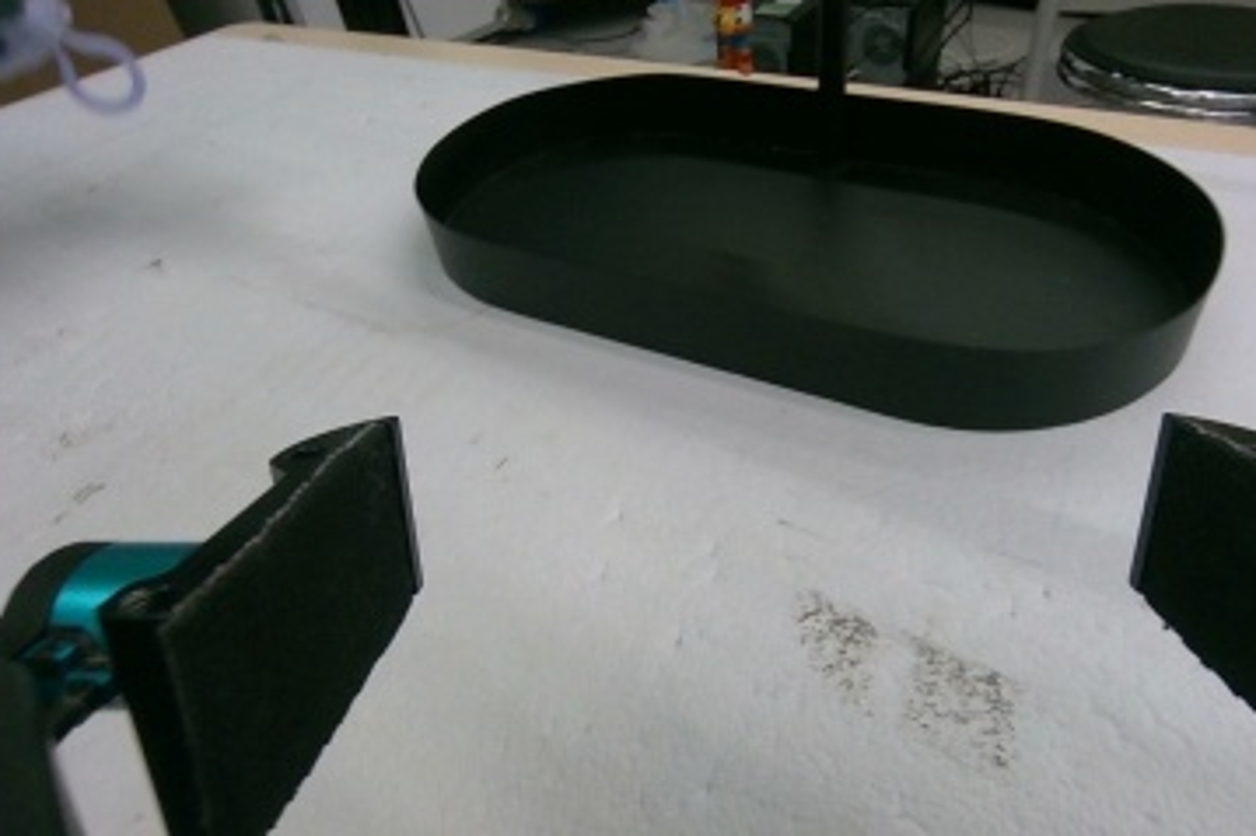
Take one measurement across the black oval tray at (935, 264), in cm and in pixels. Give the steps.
Real span ≈ 29.2 cm
Opposite edges: (422, 196), (1202, 300)
Span in pixels = √((1202 − 422)² + (300 − 196)²) = 787 px
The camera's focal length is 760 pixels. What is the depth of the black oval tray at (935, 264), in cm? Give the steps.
Distance from the camera = focal length × real span ÷ span in pixels = 760 × 29.2 ÷ 787 = 28.2 cm
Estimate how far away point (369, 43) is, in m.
0.554
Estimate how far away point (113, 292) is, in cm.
31.6
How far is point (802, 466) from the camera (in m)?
0.214
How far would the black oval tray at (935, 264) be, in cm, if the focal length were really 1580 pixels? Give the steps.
Distance from the camera = focal length × real span ÷ span in pixels = 1580 × 29.2 ÷ 787 = 58.6 cm
